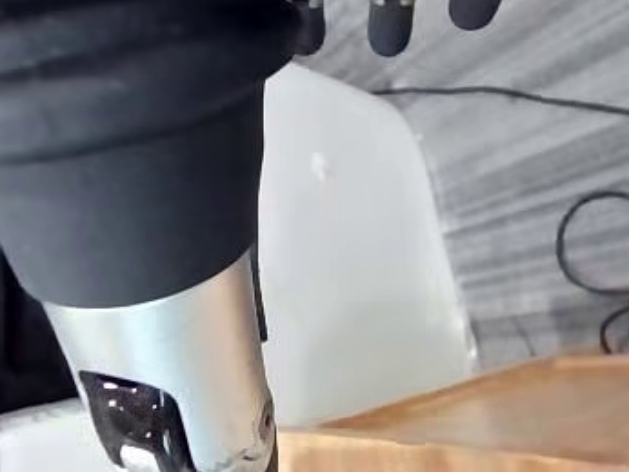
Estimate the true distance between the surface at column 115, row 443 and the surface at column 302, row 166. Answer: About 25.6 inches apart.
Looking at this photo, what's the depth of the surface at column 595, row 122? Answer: That's 25.4 inches.
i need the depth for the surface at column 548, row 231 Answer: I'd say 28.0 inches.
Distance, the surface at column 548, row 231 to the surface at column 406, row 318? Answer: Estimated: 8.3 inches.
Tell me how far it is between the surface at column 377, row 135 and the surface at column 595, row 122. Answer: Just about 11.5 inches.
